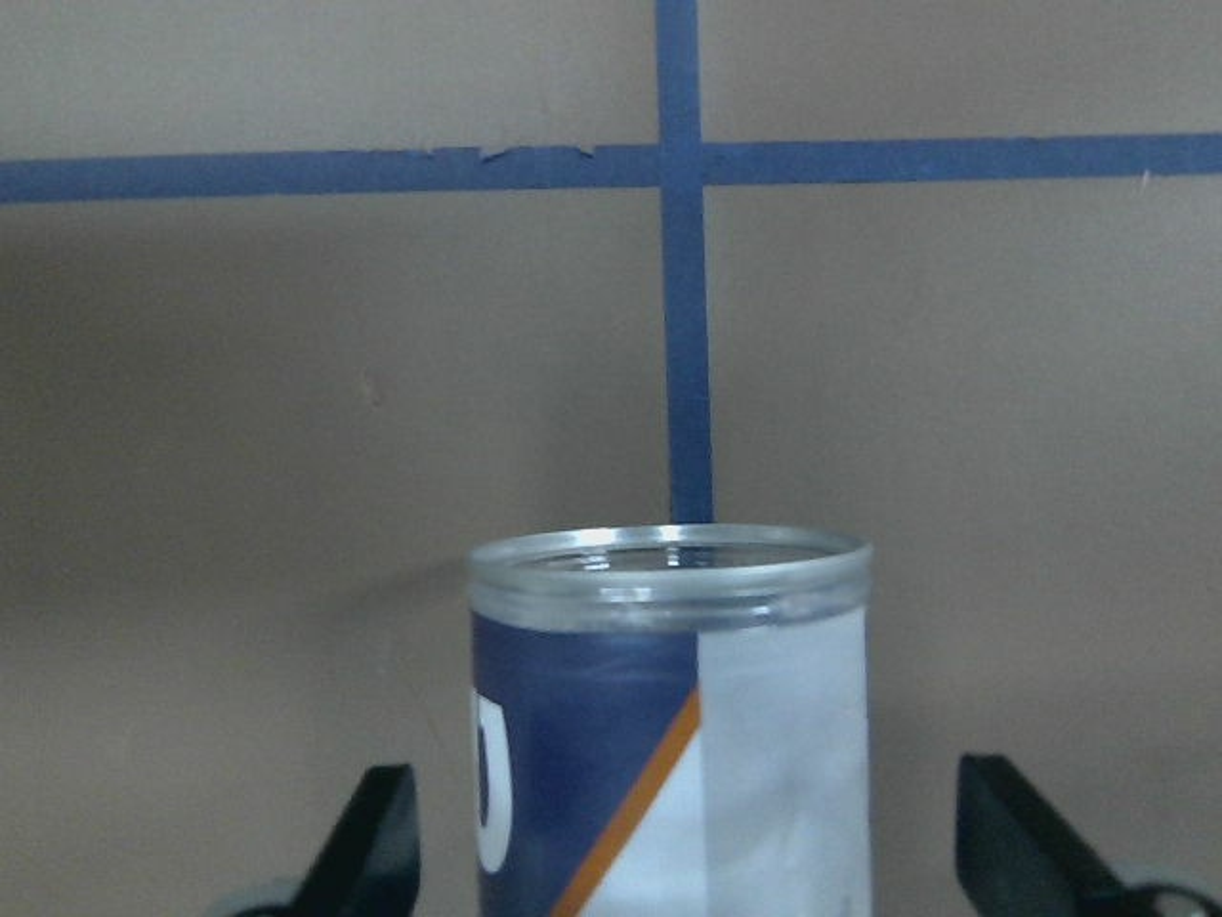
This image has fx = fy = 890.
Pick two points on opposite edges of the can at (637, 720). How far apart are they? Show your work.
Actual size: about 8.1 cm
Endpoints: (474, 720), (865, 720)
Apparent size = 865 - 474 = 391 px
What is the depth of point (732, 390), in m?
0.205
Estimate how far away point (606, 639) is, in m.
0.164
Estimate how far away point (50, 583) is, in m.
0.201
